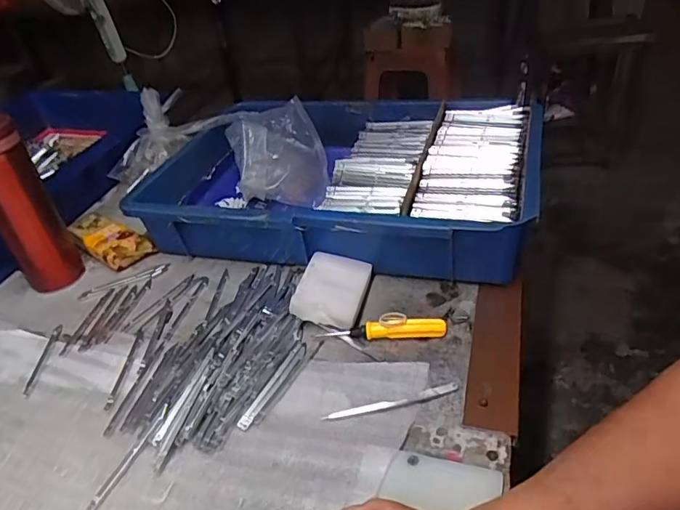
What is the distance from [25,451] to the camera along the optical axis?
1.297ft

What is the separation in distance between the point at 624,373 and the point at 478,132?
76.5 centimetres

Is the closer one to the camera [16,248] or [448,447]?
[448,447]

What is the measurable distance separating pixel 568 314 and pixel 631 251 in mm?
254

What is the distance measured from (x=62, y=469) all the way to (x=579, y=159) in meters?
1.624

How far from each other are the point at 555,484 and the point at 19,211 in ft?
1.698

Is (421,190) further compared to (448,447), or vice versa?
(421,190)

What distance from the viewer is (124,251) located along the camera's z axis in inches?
21.98

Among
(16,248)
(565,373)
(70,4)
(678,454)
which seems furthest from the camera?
(70,4)

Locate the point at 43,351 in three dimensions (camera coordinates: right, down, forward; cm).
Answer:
(-28.1, 9.1, 48.2)

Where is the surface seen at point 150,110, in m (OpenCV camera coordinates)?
(-0.252, -0.192, 0.678)

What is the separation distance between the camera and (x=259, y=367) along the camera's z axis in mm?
425

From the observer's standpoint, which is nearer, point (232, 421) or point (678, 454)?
point (678, 454)

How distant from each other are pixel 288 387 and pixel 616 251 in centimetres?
123.2

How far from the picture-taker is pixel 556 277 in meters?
1.341

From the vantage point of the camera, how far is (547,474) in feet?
0.935

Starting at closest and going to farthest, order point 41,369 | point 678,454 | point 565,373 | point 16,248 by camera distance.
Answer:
1. point 678,454
2. point 41,369
3. point 16,248
4. point 565,373

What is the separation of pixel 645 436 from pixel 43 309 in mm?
541

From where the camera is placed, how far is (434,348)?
0.431 meters

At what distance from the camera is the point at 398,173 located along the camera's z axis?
55.9 cm

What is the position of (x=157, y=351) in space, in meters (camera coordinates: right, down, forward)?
(-0.168, 0.088, 0.467)

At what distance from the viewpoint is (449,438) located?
1.197 ft

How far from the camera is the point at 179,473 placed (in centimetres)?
36.4
